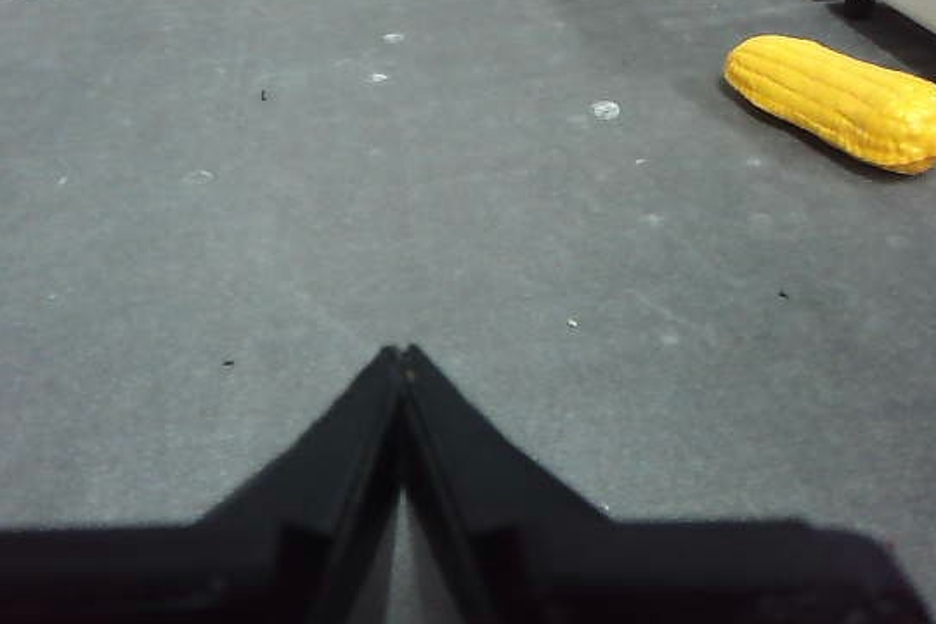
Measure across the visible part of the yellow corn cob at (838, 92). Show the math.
Actual size ≈ 4.3 cm
Endpoints: (822, 140), (850, 58)
Apparent size = sqrt((850 - 822)^2 + (140 - 58)^2) = 87 px
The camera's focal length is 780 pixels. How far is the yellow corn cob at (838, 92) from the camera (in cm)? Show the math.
Distance = focal length * actual size / apparent size = 780 * 4.3 / 87 = 38.6 cm
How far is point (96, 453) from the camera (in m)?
0.266
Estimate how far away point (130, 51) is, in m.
0.582
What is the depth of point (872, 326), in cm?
29.0
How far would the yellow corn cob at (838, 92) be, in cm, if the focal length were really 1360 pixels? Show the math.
Distance = focal length * actual size / apparent size = 1360 * 4.3 / 87 = 67.2 cm
